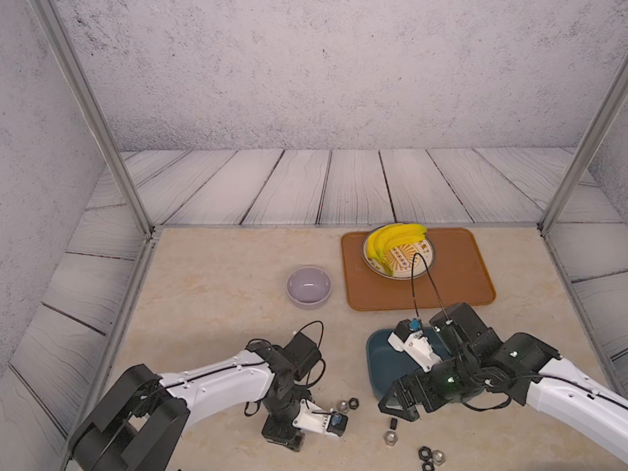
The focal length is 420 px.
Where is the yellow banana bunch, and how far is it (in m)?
(380, 240), 1.117 m
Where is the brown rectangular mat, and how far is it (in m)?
(460, 266), 1.122 m
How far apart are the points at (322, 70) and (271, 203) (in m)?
0.41
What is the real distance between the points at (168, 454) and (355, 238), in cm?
81.8
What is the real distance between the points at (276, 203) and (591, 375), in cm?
88.4
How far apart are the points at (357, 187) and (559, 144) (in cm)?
52.1
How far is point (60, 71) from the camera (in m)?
0.89
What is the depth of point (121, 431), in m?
0.47
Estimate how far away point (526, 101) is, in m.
0.98
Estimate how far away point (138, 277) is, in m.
1.16
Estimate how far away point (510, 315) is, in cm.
103.6
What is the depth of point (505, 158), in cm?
109.7
